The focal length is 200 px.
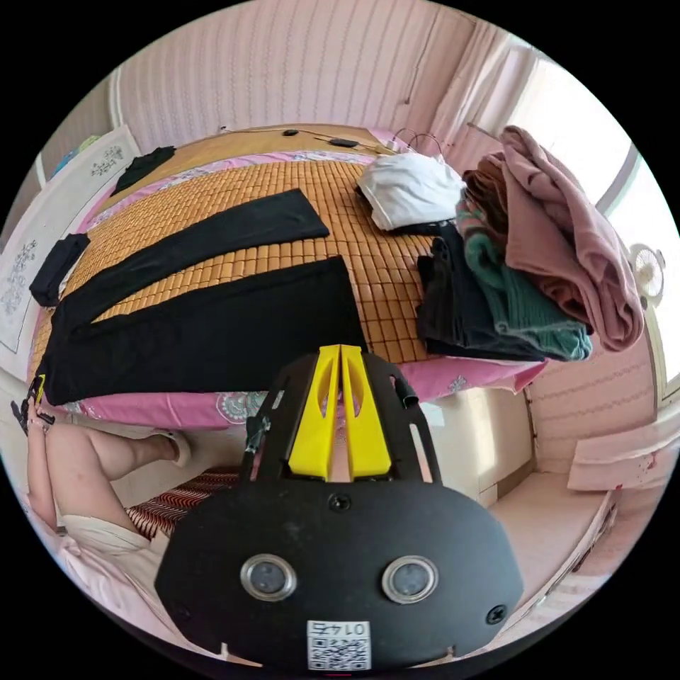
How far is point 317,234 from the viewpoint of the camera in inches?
19.37

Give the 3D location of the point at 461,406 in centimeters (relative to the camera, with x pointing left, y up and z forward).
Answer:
(-72.1, -35.8, 102.1)

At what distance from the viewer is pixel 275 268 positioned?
1.449ft

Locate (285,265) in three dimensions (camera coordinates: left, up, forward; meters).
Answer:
(0.130, 0.193, 0.448)

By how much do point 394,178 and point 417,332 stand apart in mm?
479

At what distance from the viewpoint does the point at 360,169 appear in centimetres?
72.4

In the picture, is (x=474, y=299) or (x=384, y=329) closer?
(x=474, y=299)

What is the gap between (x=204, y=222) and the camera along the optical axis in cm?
48.2

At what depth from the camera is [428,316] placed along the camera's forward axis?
393 mm

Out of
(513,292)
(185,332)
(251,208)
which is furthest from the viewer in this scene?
(251,208)

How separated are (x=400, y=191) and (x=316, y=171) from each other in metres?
0.469

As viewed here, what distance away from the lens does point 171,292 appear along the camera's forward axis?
0.392m

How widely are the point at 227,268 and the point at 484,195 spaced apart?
58.8cm

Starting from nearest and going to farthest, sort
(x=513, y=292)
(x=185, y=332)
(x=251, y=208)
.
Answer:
(x=513, y=292) → (x=185, y=332) → (x=251, y=208)

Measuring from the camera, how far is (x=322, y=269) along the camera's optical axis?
44.7 cm

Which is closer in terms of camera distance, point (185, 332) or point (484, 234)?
point (484, 234)

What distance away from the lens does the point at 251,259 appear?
446 mm

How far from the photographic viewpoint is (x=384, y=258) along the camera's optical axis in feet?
1.631

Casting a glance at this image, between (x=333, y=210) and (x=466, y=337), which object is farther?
(x=333, y=210)

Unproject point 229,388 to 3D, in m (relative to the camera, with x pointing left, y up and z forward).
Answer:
(0.208, -0.080, 0.340)

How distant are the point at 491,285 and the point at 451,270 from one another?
9.5 centimetres

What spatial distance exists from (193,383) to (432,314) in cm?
51.1

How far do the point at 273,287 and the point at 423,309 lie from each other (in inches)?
13.26
